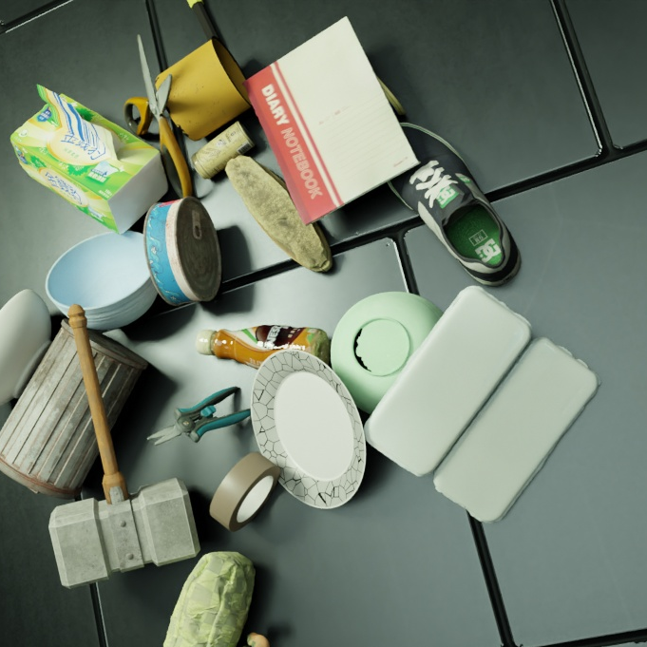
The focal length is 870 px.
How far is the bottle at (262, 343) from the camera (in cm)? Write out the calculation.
Edge pixels: (196, 348), (330, 342)
Real size across the view: about 16.4 cm
Size in pixels = sqrt((330 - 196)^2 + (348 - 342)^2) = 134 px
Depth = focal length * real size / size in pixels = 870 * 16.4 / 134 = 106.5 cm
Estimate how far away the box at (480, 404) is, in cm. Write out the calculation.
Edge pixels: (527, 320), (413, 474)
Real size across the view: about 20.6 cm
Size in pixels = sqrt((527 - 413)^2 + (474 - 320)^2) = 192 px
Depth = focal length * real size / size in pixels = 870 * 20.6 / 192 = 93.3 cm
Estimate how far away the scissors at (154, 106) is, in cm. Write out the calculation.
Edge pixels: (139, 35), (191, 196)
Real size across the view: about 21.5 cm
Size in pixels = sqrt((191 - 139)^2 + (196 - 35)^2) = 169 px
Depth = focal length * real size / size in pixels = 870 * 21.5 / 169 = 110.7 cm
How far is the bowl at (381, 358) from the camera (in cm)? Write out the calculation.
Edge pixels: (433, 303), (358, 407)
Real size across the view: about 14.7 cm
Size in pixels = sqrt((433 - 358)^2 + (407 - 303)^2) = 128 px
Depth = focal length * real size / size in pixels = 870 * 14.7 / 128 = 99.9 cm
